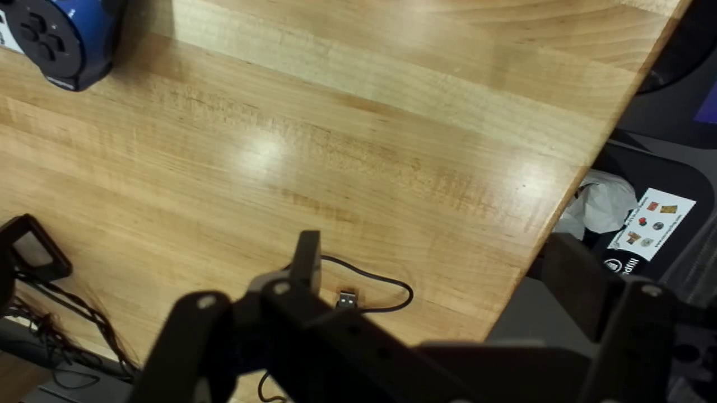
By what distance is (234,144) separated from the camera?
0.917 ft

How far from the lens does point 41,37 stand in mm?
225

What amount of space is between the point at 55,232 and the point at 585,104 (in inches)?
16.78

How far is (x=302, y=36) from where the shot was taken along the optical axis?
0.23 meters

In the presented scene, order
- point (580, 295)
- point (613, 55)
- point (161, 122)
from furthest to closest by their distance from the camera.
1. point (161, 122)
2. point (613, 55)
3. point (580, 295)

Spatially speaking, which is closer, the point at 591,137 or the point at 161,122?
the point at 591,137

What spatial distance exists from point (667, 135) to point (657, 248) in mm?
210

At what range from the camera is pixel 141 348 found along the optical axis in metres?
0.42

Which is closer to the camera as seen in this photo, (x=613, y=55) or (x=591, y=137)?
(x=613, y=55)

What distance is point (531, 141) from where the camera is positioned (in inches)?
9.13

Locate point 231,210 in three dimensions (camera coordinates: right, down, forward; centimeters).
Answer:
(-9.6, 0.7, 30.7)

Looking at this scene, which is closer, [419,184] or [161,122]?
[419,184]

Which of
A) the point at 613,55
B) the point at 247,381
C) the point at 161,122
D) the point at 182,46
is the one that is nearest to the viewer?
the point at 613,55

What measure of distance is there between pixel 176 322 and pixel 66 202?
32.2 centimetres

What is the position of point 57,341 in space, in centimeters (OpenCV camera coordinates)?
(-32.5, 15.0, 44.2)

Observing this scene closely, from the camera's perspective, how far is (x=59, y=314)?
1.376 feet

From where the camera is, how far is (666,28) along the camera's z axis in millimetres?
193

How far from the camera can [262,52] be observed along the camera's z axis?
0.802ft

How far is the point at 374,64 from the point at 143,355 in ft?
1.26

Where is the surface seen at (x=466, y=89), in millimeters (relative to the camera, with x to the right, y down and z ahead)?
(59, -62, 227)

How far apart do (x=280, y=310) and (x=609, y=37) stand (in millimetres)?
203

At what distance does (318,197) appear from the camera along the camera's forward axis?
0.28 m

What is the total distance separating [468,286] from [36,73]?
34.0cm
